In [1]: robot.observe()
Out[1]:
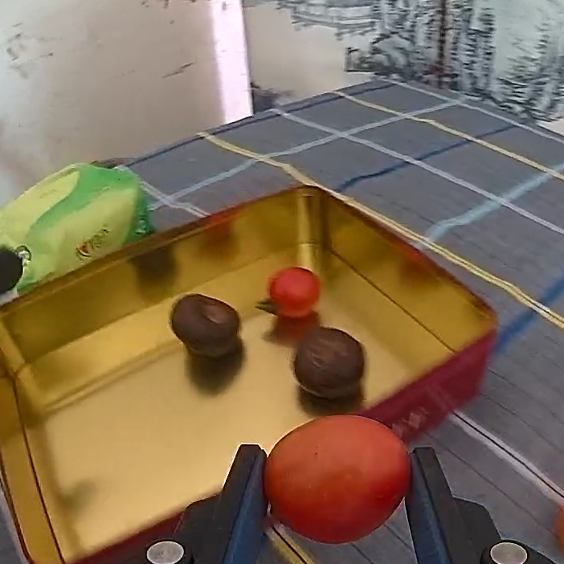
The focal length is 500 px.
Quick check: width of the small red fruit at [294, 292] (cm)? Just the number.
3

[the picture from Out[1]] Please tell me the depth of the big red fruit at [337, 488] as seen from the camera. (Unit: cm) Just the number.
10

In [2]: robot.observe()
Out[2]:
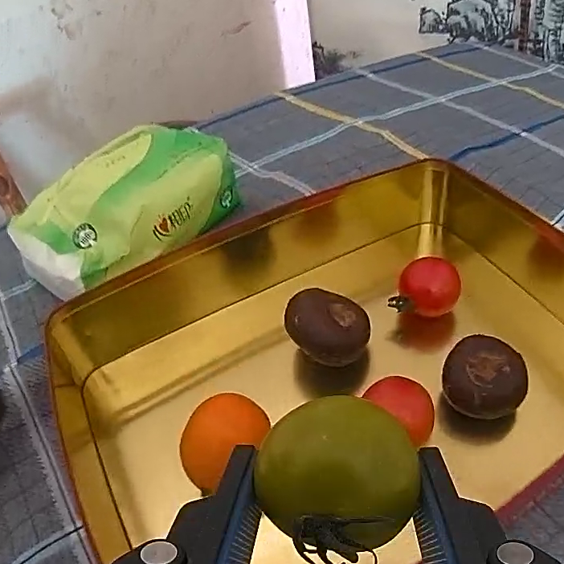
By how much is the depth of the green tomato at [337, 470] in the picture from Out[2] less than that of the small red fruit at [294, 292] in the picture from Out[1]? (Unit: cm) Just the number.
19

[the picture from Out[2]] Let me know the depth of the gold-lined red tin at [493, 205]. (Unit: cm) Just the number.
26

